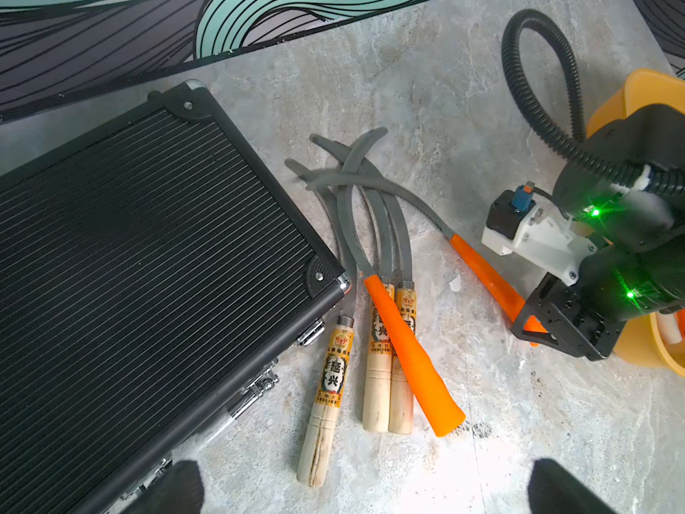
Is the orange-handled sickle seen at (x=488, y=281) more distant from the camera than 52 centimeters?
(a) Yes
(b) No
b
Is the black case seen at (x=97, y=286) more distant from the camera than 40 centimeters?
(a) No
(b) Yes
a
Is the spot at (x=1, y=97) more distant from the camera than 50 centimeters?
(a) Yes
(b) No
b
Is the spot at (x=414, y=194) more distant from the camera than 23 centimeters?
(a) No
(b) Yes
b
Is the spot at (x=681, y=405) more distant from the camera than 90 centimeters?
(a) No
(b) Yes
a
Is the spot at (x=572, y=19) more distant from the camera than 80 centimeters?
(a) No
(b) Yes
a
